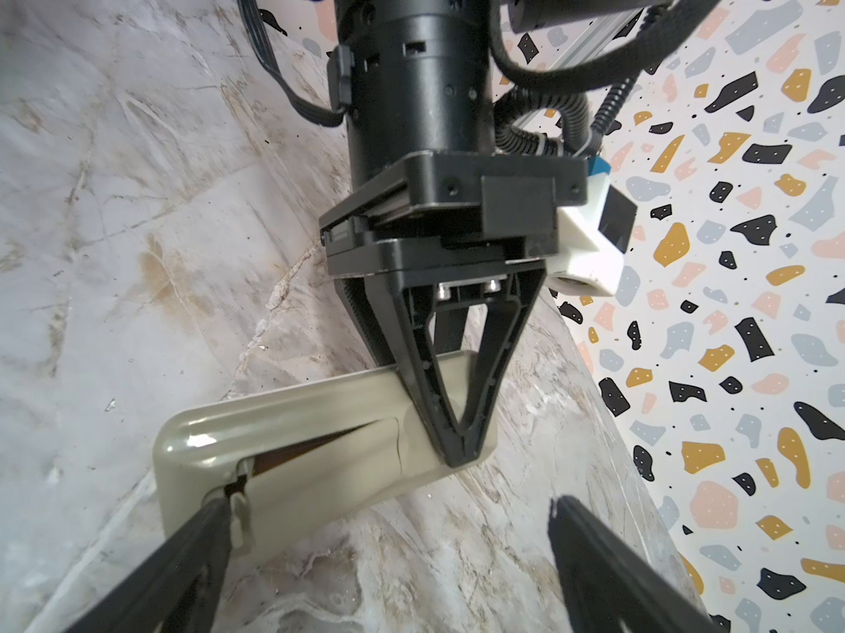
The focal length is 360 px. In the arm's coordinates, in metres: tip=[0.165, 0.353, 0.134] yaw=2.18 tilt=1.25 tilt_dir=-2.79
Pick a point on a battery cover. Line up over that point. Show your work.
Battery cover: at (328, 471)
Where the gripper would land: (317, 539)
Offset right in the image: about -0.004 m
Offset up in the image: about 0.016 m
Image right, in the arm's axes = (cos(yaw), sin(yaw)) = (cos(2.18), sin(2.18)) = (-0.572, 0.820)
Image up, in the arm's axes = (-sin(yaw), cos(yaw)) = (-0.820, -0.572)
Move = offset right * image right + offset up * image up = -0.004 * (-0.572, 0.820) + 0.016 * (-0.820, -0.572) = (-0.011, -0.012) m
Target = tip + move = (0.165, 0.353) + (-0.011, -0.012) = (0.154, 0.341) m
Length of the move = sqrt((-0.011)^2 + (-0.012)^2) = 0.016 m
Already lined up (within 0.02 m)? 0.016 < 0.02, so yes
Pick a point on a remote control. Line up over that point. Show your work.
Remote control: at (300, 426)
Where the gripper would land: (317, 539)
Offset right in the image: about -0.018 m
Offset up in the image: about 0.026 m
Image right, in the arm's axes = (cos(yaw), sin(yaw)) = (cos(2.18), sin(2.18)) = (-0.572, 0.820)
Image up, in the arm's axes = (-sin(yaw), cos(yaw)) = (-0.820, -0.572)
Move = offset right * image right + offset up * image up = -0.018 * (-0.572, 0.820) + 0.026 * (-0.820, -0.572) = (-0.011, -0.030) m
Target = tip + move = (0.165, 0.353) + (-0.011, -0.030) = (0.154, 0.323) m
Length of the move = sqrt((-0.011)^2 + (-0.030)^2) = 0.032 m
Already lined up (within 0.02 m)? 0.032 >= 0.02, so no
